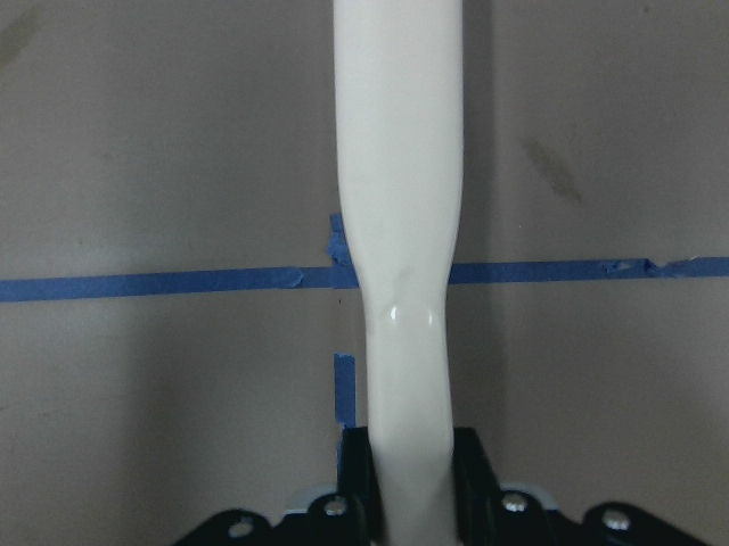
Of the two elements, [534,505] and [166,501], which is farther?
[166,501]

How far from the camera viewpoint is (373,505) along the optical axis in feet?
0.435

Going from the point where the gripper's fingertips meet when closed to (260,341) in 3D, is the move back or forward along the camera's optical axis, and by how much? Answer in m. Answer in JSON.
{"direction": "forward", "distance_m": 0.090}

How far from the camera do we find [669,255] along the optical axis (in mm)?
265

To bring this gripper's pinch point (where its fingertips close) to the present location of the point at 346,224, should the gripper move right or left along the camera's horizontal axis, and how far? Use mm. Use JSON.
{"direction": "left", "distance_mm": 19}

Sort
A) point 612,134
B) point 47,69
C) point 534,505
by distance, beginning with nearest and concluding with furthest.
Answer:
point 534,505, point 47,69, point 612,134

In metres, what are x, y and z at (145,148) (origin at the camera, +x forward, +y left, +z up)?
(0.242, 0.102, 0.058)

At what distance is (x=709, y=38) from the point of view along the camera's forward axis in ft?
0.854

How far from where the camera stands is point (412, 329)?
0.151m

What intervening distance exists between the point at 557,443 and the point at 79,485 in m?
0.232

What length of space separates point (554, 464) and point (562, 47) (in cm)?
20.6

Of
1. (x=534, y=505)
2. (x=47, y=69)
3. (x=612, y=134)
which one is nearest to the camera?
(x=534, y=505)

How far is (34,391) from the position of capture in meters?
0.244

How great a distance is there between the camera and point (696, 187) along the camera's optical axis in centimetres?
26.4

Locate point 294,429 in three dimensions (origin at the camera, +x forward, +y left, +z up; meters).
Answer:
(0.254, 0.035, -0.074)

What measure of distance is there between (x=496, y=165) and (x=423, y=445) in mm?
158

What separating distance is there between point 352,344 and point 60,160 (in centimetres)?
15.8

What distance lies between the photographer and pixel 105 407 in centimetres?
24.7

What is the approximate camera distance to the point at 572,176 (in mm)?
259

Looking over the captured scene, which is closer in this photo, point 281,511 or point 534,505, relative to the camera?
point 534,505

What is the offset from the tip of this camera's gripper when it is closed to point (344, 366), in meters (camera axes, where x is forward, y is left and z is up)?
(0.094, 0.023, 0.013)

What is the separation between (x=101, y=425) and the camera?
24.7 cm

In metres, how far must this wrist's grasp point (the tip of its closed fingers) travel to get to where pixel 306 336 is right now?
0.105

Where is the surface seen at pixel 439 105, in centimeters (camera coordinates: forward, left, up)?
(15.8, -2.1, 5.1)

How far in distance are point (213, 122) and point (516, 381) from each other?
0.627ft

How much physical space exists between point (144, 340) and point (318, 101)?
138mm

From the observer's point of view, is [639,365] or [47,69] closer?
[47,69]
